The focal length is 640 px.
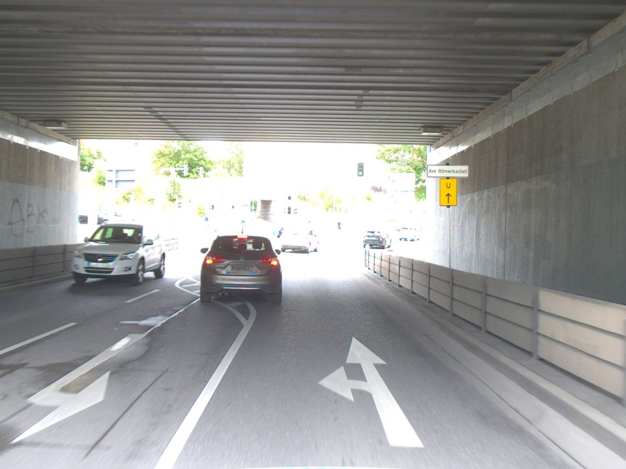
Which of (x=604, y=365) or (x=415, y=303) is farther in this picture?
(x=415, y=303)

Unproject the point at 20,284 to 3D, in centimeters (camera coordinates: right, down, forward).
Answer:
(-713, 115, 1540)

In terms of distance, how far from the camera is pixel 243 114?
19718 millimetres

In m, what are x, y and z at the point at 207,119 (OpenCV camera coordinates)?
(-3.40, -3.56, 20.60)

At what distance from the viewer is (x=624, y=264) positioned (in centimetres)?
1031

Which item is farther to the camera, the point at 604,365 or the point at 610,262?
the point at 610,262

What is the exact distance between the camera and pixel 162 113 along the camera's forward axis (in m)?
19.7

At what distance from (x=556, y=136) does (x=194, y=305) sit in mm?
8084

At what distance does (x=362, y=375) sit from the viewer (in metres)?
7.04

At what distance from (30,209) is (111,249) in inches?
245

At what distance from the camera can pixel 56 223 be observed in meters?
24.0

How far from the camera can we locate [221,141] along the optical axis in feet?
84.1

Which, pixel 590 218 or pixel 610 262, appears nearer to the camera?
pixel 610 262

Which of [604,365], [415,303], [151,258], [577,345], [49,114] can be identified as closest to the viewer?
[604,365]

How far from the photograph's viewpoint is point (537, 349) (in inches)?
299

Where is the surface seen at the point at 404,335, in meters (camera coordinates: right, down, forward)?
(1.41, 1.48, 9.92)

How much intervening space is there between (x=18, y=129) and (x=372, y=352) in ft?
55.1

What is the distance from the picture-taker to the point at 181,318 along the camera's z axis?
1122 cm

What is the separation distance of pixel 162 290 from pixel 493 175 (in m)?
9.32

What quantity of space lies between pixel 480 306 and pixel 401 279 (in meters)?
7.94

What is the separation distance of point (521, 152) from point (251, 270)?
7.12 meters

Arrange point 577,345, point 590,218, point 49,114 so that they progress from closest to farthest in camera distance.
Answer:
point 577,345 < point 590,218 < point 49,114

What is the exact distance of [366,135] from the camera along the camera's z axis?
23801mm
